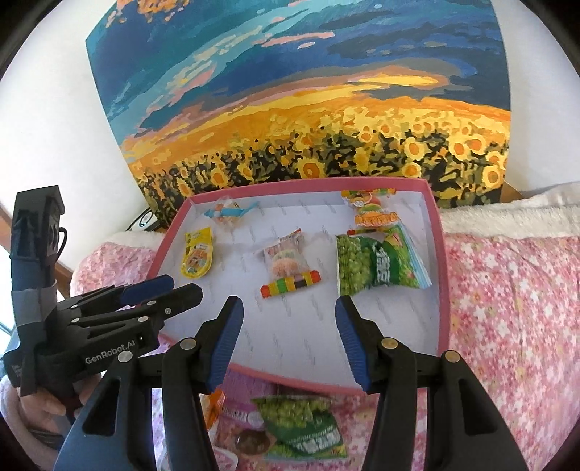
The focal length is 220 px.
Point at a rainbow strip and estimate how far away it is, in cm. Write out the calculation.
Pixel: (290, 283)
Endpoints: (260, 291), (319, 276)
Apparent size = √((319 - 260)² + (291 - 276)²) = 61 px
True size ≈ 5.1 cm
Depth = focal length × true size / apparent size = 220 × 5.1 / 61 = 18.4 cm
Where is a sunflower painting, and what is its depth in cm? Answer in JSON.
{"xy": [218, 94], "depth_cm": 17.6}
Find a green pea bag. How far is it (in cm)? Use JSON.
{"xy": [387, 259], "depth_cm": 13.8}
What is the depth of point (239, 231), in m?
0.24
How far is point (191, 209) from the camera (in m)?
0.27
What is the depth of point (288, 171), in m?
0.22
